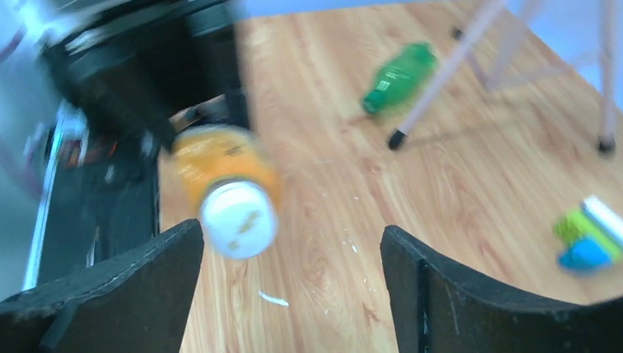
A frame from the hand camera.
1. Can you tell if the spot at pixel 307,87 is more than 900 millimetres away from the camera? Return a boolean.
false
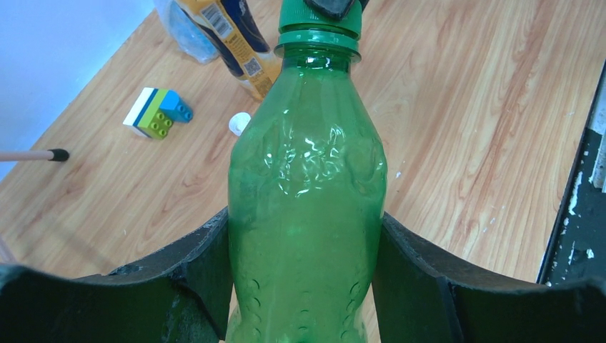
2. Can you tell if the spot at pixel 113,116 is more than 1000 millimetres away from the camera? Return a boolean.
false
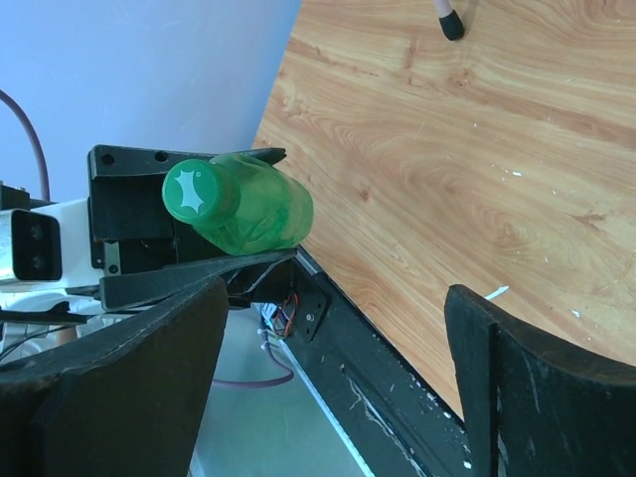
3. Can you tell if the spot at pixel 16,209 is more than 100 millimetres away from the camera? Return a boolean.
true
